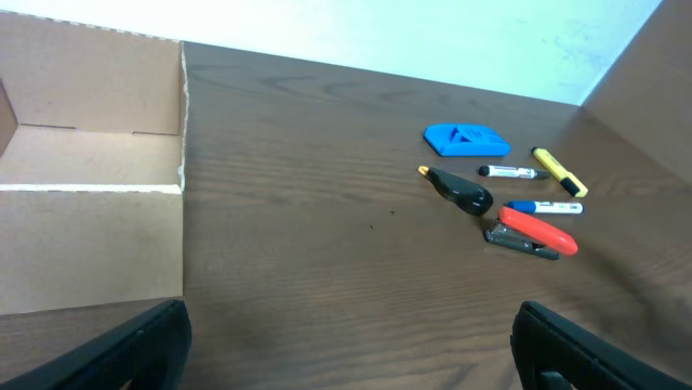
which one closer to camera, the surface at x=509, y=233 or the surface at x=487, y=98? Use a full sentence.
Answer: Depth-wise, of the surface at x=509, y=233 and the surface at x=487, y=98, the nearer is the surface at x=509, y=233.
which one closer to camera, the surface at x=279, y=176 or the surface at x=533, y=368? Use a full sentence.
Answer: Depth-wise, of the surface at x=279, y=176 and the surface at x=533, y=368, the nearer is the surface at x=533, y=368.
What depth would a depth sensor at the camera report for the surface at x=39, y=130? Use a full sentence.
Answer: Measured from the camera, the surface at x=39, y=130 is 309 millimeters away.
